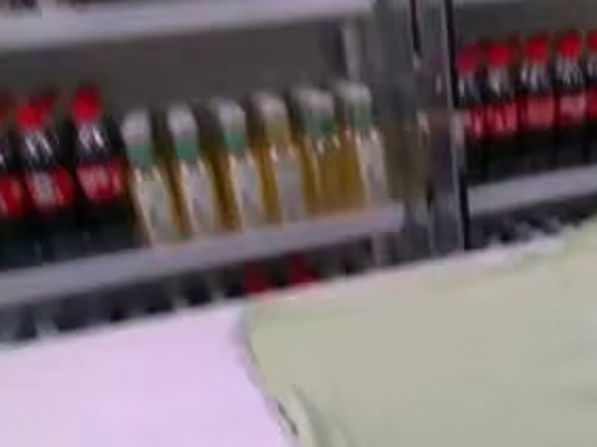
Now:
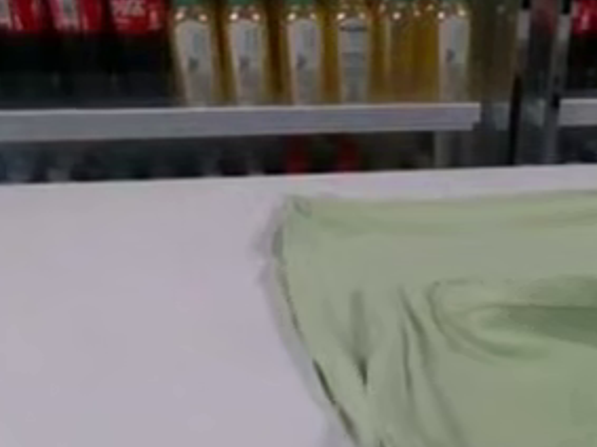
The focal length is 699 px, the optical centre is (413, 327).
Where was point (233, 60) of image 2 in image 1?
[187, 205]
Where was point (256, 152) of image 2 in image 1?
[216, 276]
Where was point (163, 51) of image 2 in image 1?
[127, 207]
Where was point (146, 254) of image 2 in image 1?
[154, 375]
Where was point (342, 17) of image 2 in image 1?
[274, 155]
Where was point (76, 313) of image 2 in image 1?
[114, 423]
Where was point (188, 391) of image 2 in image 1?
out of view
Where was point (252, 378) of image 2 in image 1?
[246, 445]
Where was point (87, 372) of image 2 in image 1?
out of view
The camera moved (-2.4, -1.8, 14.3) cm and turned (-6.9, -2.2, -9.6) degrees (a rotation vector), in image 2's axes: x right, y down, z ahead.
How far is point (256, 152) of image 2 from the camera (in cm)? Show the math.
Match in image 1: (216, 276)
Lens distortion: small
With the camera's turn undone = (216, 276) rotated by (6.9, 2.2, 9.6) degrees = (260, 161)
Shift in y = 161 − 152 = 9 px, too small to triangulate
Estimated depth ≈ 116.7 cm
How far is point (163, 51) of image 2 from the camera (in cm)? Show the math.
Match in image 1: (127, 207)
Lens distortion: small
With the camera's turn undone = (127, 207) rotated by (6.9, 2.2, 9.6) degrees = (180, 76)
Shift in y = 76 − 51 = 25 px
Pixels from centre = 76 − 327 = -251 px
Depth = (focal length × move down − pixels from centre × move ahead) ÷ shift = (699 × (-1.8) − (-251) × 14.3) ÷ 25 = (-1258.2 − (-3589.3)) ÷ 25 = 2331.1 ÷ 25 = 93.2 cm
